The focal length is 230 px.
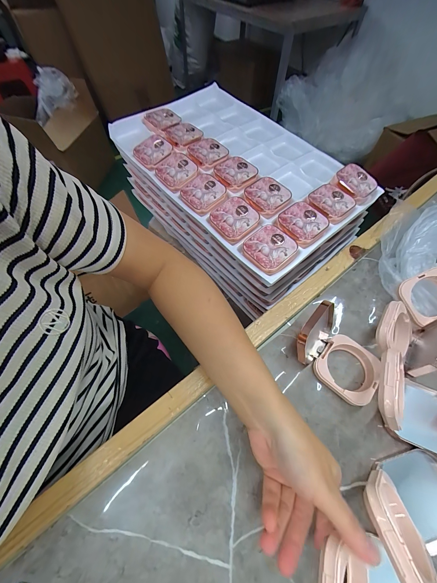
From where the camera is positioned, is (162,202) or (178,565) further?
(162,202)

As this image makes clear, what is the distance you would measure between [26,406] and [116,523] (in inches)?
6.35

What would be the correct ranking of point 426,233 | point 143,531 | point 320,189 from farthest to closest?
1. point 320,189
2. point 426,233
3. point 143,531

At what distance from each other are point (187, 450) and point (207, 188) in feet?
1.418

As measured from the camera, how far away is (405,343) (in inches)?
13.36

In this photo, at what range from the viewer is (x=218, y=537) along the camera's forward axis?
0.795ft

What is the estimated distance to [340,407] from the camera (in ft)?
1.006

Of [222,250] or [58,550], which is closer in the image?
[58,550]

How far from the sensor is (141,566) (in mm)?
231

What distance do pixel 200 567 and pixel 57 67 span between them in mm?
2079

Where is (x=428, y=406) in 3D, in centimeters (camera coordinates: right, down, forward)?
(27.6, 15.1, 30.6)

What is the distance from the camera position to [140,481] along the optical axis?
266 millimetres

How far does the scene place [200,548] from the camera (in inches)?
9.36

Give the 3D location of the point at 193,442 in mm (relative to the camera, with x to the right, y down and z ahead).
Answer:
(-31, 184, 284)

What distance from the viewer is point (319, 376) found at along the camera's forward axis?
0.318m

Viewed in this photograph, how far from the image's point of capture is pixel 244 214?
1.395 ft

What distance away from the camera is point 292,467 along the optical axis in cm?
19.4

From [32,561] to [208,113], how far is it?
83.8cm

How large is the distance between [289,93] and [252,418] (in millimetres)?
2033

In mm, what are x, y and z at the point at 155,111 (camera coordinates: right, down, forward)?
(-157, -448, 583)

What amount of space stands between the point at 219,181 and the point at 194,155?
10.3 cm

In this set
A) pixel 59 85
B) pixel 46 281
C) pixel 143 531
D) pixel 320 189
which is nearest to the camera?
pixel 46 281

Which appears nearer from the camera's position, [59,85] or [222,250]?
[222,250]
